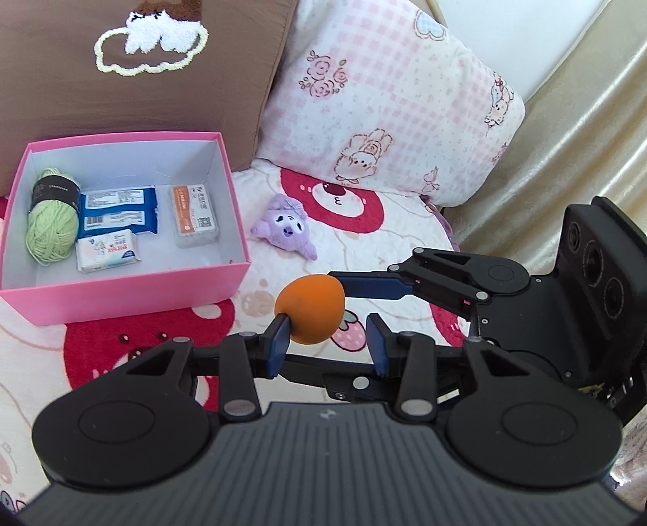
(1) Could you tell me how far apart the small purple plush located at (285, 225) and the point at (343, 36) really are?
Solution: Approx. 0.304 m
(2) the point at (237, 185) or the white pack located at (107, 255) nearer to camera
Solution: The white pack located at (107, 255)
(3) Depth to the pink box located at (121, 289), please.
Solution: Approx. 0.244 m
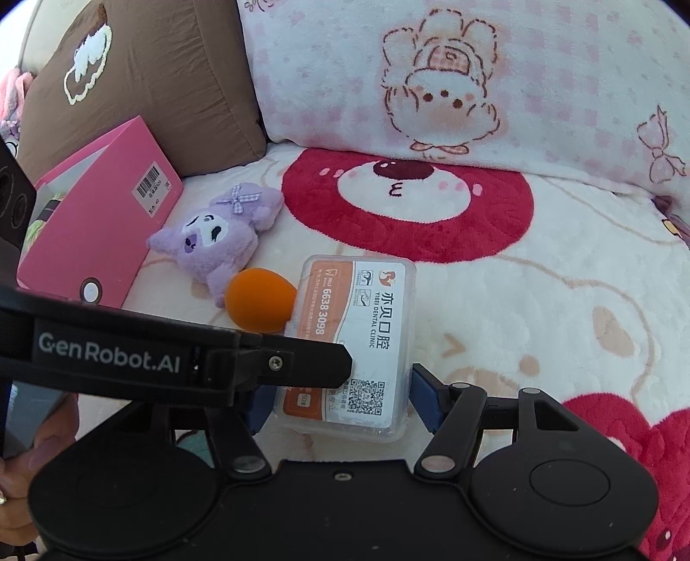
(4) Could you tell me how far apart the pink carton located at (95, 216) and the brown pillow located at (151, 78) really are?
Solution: Approx. 0.166 m
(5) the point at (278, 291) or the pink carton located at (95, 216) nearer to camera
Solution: The point at (278, 291)
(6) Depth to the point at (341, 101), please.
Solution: Approx. 0.248 m
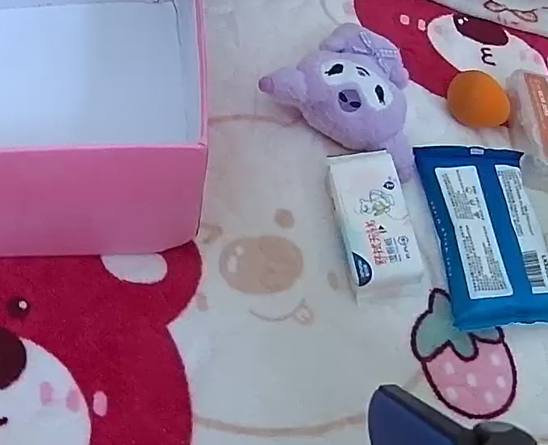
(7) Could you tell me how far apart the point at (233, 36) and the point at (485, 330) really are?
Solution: Approx. 0.260 m
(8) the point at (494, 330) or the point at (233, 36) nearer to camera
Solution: The point at (494, 330)
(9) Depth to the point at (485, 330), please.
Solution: Approx. 0.345 m
